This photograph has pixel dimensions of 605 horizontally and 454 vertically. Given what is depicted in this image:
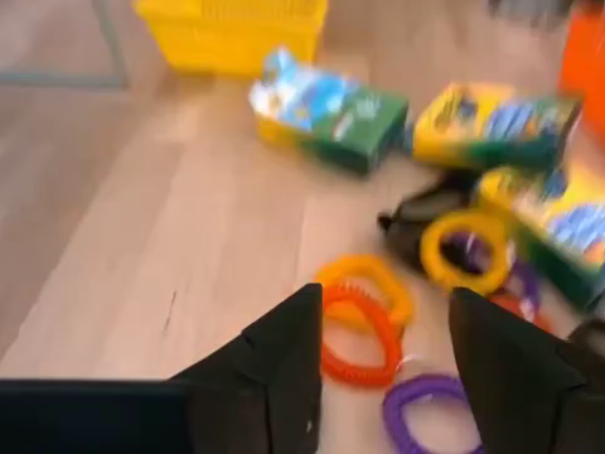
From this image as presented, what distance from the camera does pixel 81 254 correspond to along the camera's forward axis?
31.9cm

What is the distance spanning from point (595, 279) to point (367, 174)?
0.644ft

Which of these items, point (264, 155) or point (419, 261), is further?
point (264, 155)

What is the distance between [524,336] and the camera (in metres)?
0.072

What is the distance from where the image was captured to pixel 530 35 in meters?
0.587

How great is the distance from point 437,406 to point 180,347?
163 millimetres

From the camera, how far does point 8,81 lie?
0.482 m

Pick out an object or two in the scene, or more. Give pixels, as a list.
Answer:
- purple ring [434, 410]
- yellow ring [468, 246]

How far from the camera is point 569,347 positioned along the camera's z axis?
2.64 inches

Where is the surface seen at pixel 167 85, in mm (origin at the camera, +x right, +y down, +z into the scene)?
(-150, -159, 474)

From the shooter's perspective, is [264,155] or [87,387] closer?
[87,387]

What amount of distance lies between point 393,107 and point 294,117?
3.79 inches

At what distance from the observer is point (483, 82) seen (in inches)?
19.70

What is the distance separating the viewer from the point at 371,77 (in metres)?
0.507

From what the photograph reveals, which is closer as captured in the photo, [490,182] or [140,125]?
[490,182]

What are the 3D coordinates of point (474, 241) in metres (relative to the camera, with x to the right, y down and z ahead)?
(0.128, 0.011, 0.291)

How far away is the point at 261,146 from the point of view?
401 millimetres

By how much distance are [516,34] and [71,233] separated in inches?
25.17
